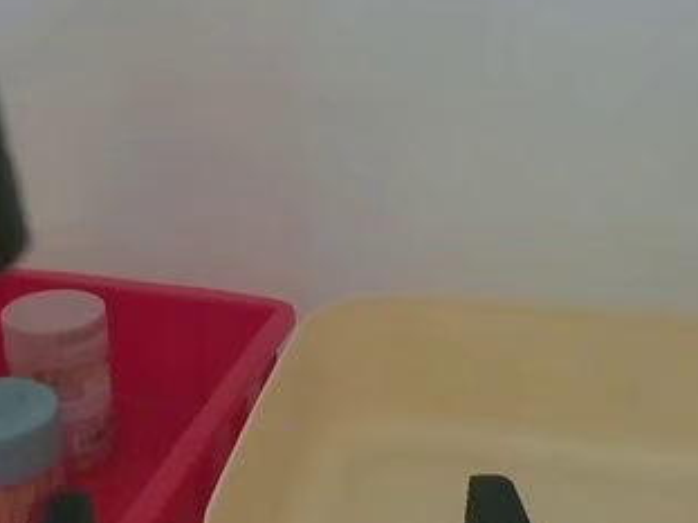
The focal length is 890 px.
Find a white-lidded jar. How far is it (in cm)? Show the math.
Location: (54, 328)
Edges: (50, 290), (70, 466)
Apparent size = sqrt((70 - 50)^2 + (466 - 290)^2) = 177 px
Actual size: about 8.6 cm
Distance = focal length * actual size / apparent size = 890 * 8.6 / 177 = 43.2 cm
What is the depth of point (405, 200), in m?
0.490
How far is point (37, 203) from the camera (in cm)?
56.4
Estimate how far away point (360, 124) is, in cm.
47.9
